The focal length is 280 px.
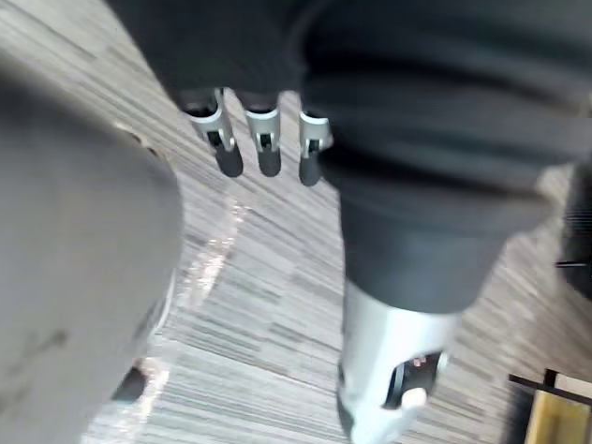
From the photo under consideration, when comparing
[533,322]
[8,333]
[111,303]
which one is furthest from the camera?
[533,322]

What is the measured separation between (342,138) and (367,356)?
0.283ft

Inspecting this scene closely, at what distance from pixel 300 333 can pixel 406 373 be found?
24.16 inches

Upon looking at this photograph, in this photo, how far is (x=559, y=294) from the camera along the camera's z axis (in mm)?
1207

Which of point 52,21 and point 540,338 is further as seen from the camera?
point 540,338

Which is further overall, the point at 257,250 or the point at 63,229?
the point at 257,250

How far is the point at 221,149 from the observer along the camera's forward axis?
15.3cm

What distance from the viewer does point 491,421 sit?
967 millimetres

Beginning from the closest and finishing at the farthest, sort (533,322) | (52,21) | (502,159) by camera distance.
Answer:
(502,159) → (52,21) → (533,322)

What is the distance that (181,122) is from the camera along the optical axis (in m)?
0.59

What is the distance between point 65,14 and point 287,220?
1.818 ft

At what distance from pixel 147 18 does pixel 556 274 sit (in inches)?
65.39

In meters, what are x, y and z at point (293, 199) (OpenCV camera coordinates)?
(-0.006, -0.055, 0.692)

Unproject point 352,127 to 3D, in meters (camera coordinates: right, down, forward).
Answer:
(0.011, -0.019, 0.056)

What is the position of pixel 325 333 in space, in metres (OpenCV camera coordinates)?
(0.075, 0.283, 0.709)

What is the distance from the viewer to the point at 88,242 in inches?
4.67

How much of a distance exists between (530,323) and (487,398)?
0.37 metres

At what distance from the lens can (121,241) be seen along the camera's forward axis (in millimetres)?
139

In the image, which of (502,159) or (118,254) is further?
(118,254)

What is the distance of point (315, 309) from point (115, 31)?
70.8 centimetres

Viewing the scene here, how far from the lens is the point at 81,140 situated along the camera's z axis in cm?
12.0

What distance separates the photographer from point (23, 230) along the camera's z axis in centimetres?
9.1

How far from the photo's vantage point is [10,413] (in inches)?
3.79
